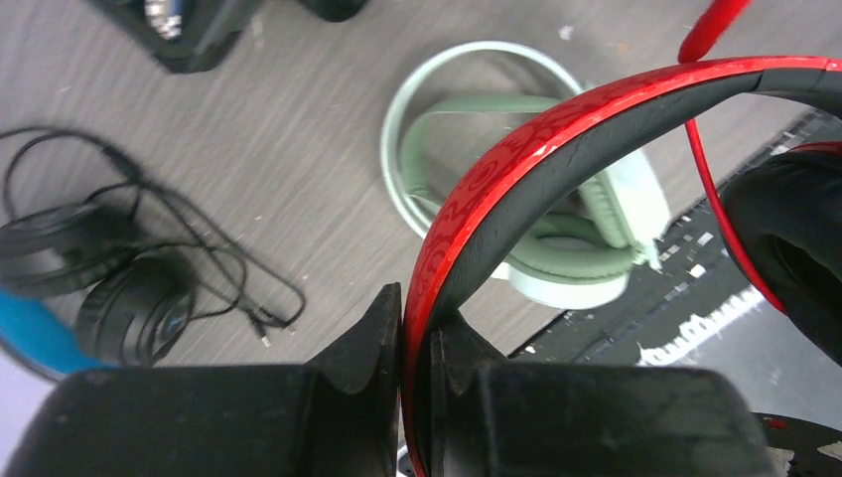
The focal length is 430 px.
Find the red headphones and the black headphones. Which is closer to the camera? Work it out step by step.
Red headphones: at (781, 199), depth ≈ 12.2 cm
Black headphones: at (77, 245), depth ≈ 33.5 cm
Depths: 12.2 < 33.5
Answer: red headphones
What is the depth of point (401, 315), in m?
0.120
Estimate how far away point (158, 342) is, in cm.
38.1
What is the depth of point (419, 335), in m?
0.103
